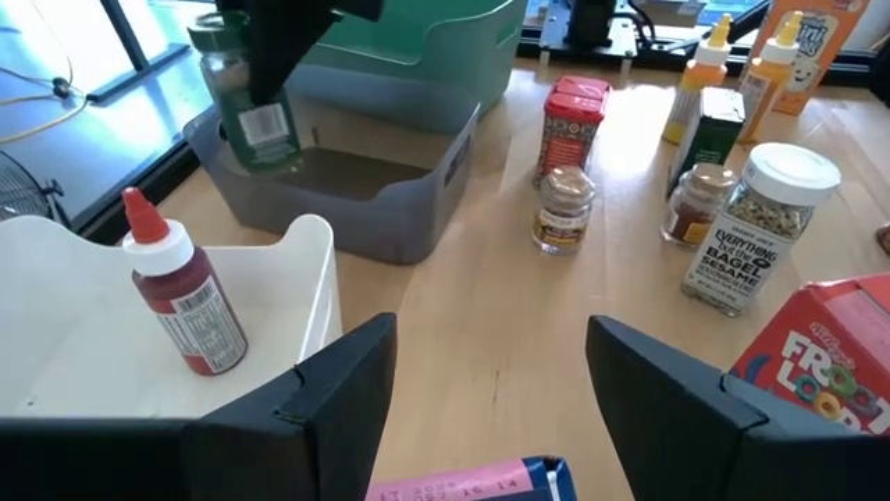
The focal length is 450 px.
[INFO] the small red-capped bottle sideways distance from gripper: 0.145 m to the left
[INFO] the green-capped spice jar near (260, 132) sideways distance from gripper: 0.139 m to the left
[INFO] the green-capped spice jar near (260, 132) forward distance from tips along the approach axis: 0.218 m
